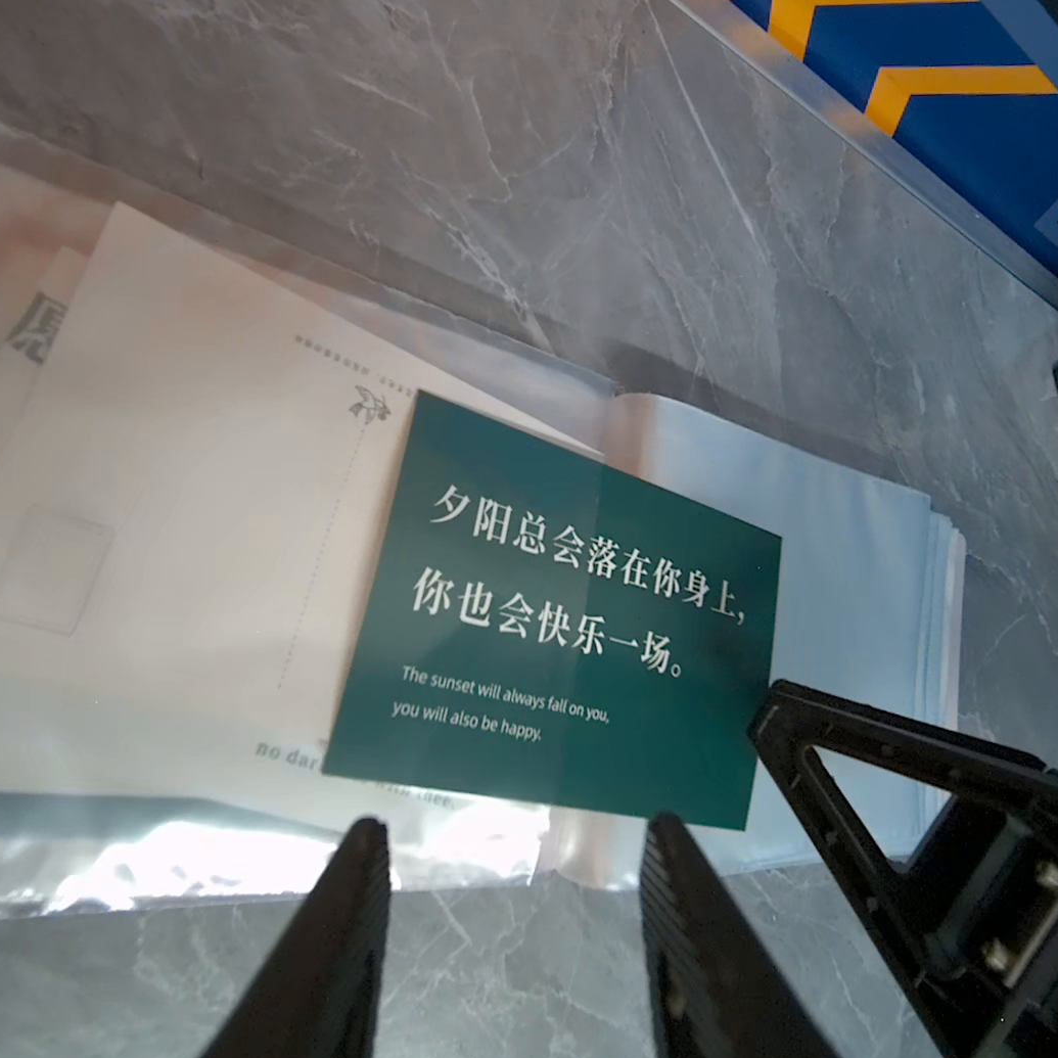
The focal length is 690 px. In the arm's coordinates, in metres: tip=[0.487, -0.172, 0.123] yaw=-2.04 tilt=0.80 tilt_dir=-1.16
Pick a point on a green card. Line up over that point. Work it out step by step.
Green card: pixel (566, 638)
Going straight down, the gripper lands at: (331, 728)
Error right in the picture ≈ 0.067 m
Error up in the picture ≈ 0.016 m
Picture right, in the arm's axes = (cos(yaw), sin(yaw)) = (cos(-2.04), sin(-2.04)) = (-0.452, -0.892)
Picture up, in the arm's axes = (-sin(yaw), cos(yaw)) = (0.892, -0.452)
Move = error right × picture right + error up × picture up = 0.067 × (-0.452, -0.892) + 0.016 × (0.892, -0.452) = (-0.016, -0.067) m
Target = tip + move = (0.487, -0.172) + (-0.016, -0.067) = (0.471, -0.239) m
Length of the move = √((-0.016)² + (-0.067)²) = 0.069 m
Lined up already (within 0.02 m)? 0.069 ≥ 0.02, so no
